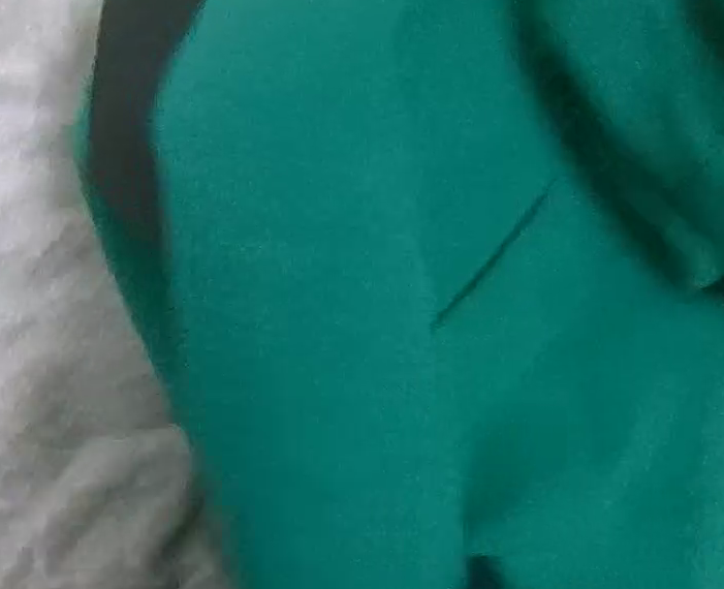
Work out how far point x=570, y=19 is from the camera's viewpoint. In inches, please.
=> 10 inches
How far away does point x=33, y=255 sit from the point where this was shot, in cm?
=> 19 centimeters
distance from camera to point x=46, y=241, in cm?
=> 19 centimeters
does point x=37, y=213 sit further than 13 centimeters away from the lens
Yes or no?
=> yes
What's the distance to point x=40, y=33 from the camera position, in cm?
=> 21 centimeters
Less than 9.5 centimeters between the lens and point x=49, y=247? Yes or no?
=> no
